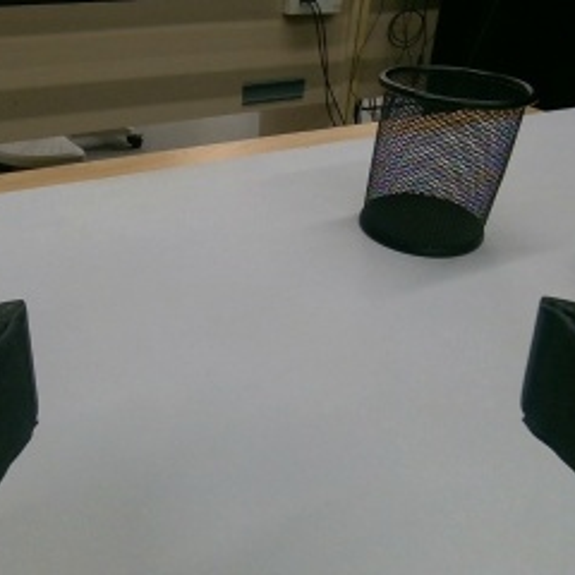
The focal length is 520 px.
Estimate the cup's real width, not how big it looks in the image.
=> approximately 7.7 cm
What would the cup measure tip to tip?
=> approximately 12.6 cm
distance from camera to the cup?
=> approximately 29.9 cm
